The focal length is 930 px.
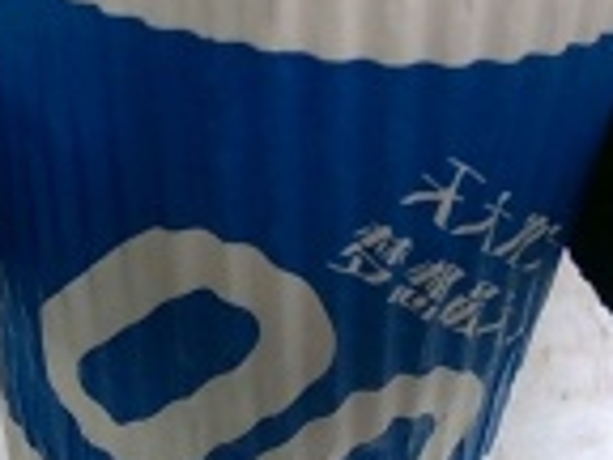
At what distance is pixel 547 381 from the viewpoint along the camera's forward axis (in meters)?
0.211

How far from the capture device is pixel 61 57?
0.060 metres

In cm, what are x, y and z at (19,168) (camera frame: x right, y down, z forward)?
(-2.2, -0.5, 7.0)

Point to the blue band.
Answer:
[312, 146]

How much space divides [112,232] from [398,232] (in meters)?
0.020

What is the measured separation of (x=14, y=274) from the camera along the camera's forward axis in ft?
0.254

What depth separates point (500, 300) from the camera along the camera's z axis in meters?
0.074

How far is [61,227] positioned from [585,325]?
166mm

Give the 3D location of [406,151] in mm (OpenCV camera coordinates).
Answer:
(6, -5, 60)

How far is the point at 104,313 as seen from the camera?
0.072m

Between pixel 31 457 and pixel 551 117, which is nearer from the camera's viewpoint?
pixel 551 117

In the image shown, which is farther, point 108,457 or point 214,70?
point 108,457

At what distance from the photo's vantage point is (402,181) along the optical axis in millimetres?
62

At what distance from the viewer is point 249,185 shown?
6.2cm

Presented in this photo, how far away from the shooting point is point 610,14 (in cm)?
6.3

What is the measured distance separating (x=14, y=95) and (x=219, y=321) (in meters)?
0.022

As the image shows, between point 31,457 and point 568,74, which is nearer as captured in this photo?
point 568,74

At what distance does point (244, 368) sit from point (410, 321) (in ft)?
0.042
